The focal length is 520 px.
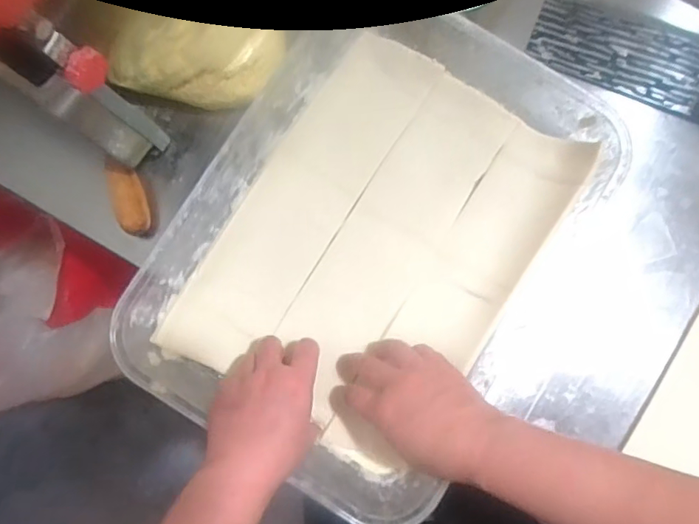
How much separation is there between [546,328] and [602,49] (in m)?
0.28

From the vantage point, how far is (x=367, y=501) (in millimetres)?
400

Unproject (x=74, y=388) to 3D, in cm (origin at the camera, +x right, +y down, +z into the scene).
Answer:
(-37.4, 17.3, 72.4)

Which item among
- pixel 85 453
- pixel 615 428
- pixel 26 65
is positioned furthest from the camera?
pixel 85 453

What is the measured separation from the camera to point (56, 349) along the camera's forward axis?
25.23 inches

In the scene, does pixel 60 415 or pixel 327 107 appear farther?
pixel 60 415

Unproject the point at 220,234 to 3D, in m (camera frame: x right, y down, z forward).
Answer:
(-0.112, -0.024, 0.455)

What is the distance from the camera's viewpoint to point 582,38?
488 mm

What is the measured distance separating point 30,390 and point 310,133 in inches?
18.56

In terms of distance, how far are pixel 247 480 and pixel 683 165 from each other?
465 millimetres

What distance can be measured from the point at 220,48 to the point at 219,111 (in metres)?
0.07

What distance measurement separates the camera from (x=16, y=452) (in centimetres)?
111.7

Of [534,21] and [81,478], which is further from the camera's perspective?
[81,478]

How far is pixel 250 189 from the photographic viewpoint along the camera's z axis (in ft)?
1.51

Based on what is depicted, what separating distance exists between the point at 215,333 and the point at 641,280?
0.39 m

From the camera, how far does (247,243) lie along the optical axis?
0.46m

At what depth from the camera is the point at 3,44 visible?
286 millimetres

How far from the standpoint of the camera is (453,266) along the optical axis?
462 millimetres

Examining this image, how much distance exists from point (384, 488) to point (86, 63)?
37.1 cm

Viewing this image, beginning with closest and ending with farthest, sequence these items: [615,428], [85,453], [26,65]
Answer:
[26,65] < [615,428] < [85,453]

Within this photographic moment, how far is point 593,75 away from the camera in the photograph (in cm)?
48.0

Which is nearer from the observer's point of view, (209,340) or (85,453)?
(209,340)

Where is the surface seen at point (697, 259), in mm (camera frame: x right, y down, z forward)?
(323, -2, 461)
